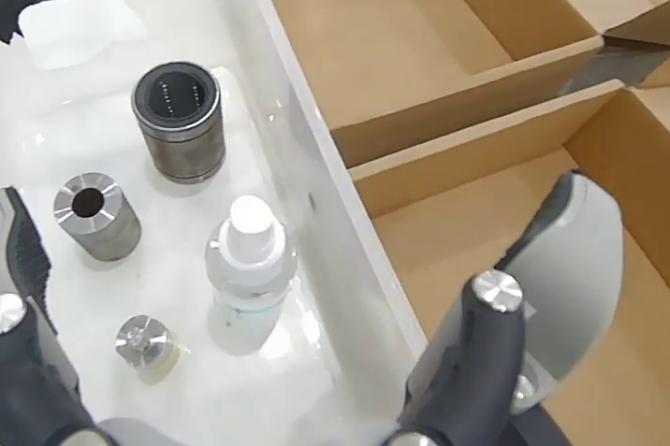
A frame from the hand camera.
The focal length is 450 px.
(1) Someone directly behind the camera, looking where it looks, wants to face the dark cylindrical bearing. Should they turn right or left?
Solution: Left
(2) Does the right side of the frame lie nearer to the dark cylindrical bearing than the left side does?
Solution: No
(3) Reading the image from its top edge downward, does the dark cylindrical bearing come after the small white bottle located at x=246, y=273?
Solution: No
